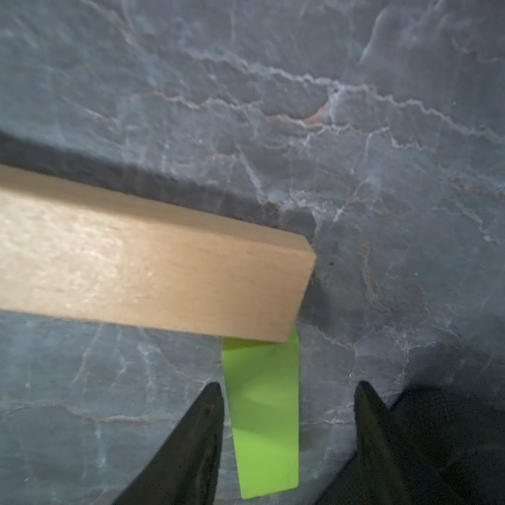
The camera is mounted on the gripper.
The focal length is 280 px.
fingertip distance (the outer tan block at [101, 261]) ... 71 mm
distance from fingertips to the green block at [263, 415] ... 14 mm
